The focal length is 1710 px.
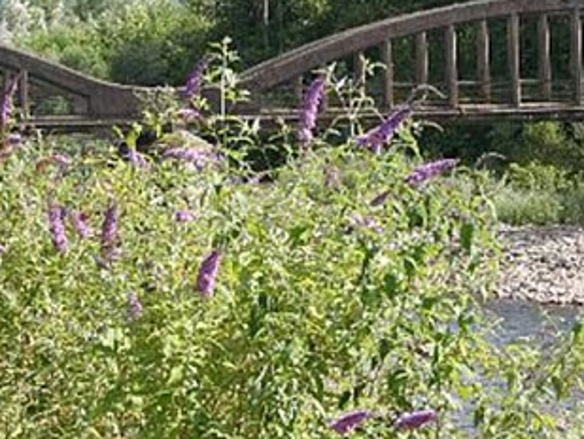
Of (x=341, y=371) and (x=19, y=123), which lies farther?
(x=19, y=123)

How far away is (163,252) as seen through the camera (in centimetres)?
482

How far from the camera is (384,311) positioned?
171 inches

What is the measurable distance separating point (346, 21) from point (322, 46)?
13049 millimetres

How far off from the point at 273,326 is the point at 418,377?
40 centimetres

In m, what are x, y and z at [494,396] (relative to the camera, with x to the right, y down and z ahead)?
(0.54, 0.48, 4.57)

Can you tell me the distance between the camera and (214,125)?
19.1ft

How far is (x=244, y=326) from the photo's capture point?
14.7 feet

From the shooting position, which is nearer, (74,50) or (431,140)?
(431,140)

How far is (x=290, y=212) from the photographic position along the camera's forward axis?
4711mm

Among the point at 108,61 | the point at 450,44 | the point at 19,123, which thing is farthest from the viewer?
the point at 108,61

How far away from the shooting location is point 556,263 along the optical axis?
80.0ft

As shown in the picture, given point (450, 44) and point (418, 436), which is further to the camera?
point (450, 44)

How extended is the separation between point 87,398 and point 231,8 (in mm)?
45637

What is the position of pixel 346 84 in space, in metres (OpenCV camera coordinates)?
(0.17, -0.41, 5.18)

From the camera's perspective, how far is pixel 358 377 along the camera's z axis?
4.47m

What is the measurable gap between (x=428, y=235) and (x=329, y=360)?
41 centimetres

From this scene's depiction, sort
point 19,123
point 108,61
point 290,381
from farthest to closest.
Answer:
point 108,61
point 19,123
point 290,381

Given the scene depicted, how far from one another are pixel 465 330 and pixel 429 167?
0.47m

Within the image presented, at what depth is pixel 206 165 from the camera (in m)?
5.15

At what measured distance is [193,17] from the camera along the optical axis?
5219cm

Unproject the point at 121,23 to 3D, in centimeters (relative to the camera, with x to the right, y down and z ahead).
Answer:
(-552, -639, 5672)

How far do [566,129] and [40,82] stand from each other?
11.1 metres
